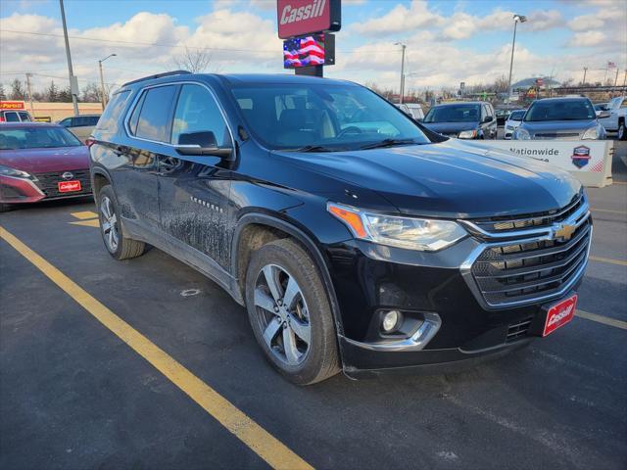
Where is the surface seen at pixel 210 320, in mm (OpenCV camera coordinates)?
(-808, 670, 3822)

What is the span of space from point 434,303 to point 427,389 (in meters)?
0.86

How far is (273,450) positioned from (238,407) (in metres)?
0.42

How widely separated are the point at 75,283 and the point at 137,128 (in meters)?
1.61

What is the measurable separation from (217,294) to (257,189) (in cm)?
175

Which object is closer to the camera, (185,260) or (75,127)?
(185,260)

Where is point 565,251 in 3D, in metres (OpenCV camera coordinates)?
(1.32, 0.08, 2.56)

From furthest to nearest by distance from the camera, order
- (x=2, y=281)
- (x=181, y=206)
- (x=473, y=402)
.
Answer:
(x=2, y=281) → (x=181, y=206) → (x=473, y=402)

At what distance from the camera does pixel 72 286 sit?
15.2 feet

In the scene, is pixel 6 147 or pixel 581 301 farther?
pixel 6 147

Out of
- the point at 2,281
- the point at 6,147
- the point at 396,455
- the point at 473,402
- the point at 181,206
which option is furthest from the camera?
the point at 6,147

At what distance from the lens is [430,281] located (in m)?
2.24

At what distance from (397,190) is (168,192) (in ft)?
7.06

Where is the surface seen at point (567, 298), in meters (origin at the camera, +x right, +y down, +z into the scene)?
(1.36, 0.34, 2.61)

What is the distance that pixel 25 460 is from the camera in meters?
2.31

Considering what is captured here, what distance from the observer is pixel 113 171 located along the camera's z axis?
4945 mm

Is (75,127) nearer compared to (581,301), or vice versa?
(581,301)

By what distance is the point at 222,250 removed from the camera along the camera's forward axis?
3334 mm

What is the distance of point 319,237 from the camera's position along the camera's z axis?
8.05 feet

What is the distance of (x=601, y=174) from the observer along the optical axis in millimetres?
9297

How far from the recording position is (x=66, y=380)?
3.00 metres

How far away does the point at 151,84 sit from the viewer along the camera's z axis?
4.45 m

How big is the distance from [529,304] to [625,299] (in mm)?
2327
